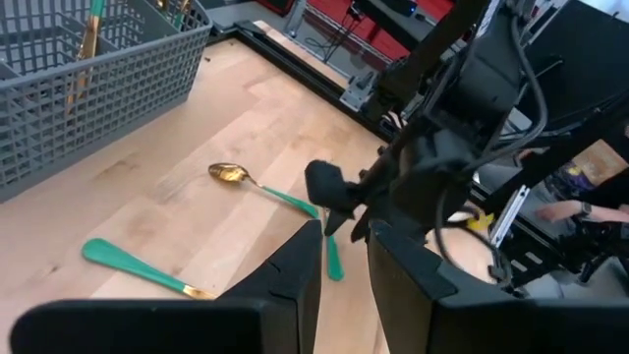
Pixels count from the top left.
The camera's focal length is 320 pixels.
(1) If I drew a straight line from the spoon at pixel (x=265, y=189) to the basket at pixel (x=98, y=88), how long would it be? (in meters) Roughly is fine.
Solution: Approx. 0.23 m.
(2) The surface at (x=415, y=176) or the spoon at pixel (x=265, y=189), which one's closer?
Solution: The surface at (x=415, y=176).
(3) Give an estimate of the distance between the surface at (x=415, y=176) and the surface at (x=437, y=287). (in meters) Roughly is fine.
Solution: Approx. 0.21 m.
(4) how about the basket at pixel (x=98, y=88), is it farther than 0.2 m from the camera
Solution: Yes.
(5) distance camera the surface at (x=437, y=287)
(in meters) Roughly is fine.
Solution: Approx. 0.06 m.
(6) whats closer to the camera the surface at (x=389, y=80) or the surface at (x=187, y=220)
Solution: The surface at (x=187, y=220).
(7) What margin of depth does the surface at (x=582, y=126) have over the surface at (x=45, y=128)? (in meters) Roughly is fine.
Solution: Approx. 0.32 m.
